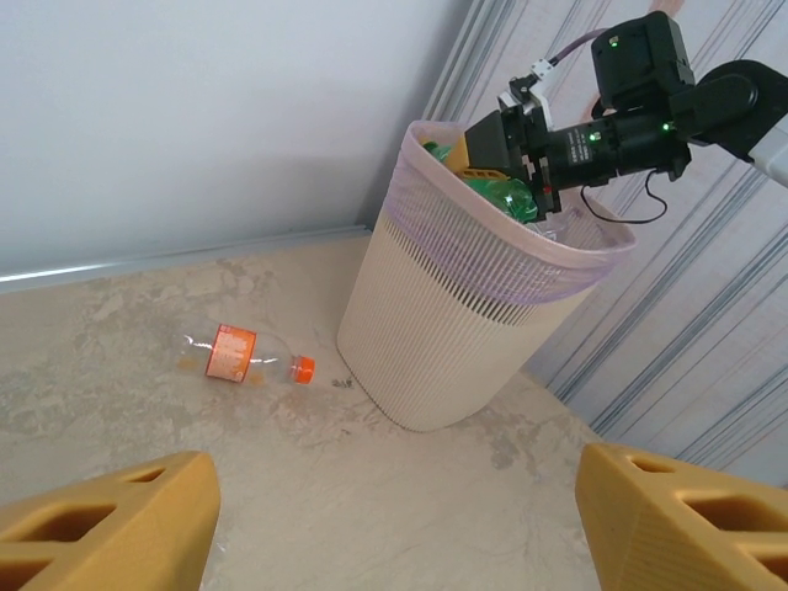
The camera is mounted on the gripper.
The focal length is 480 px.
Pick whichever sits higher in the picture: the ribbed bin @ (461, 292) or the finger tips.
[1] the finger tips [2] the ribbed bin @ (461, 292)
[2] the ribbed bin @ (461, 292)

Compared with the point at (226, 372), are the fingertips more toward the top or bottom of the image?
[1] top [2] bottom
[2] bottom

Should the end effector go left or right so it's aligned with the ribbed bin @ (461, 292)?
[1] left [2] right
[2] right

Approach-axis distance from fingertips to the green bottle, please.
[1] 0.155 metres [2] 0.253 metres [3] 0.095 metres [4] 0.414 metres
[4] 0.414 metres

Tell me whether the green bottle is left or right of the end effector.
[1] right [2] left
[1] right

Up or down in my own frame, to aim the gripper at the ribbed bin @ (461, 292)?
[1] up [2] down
[2] down

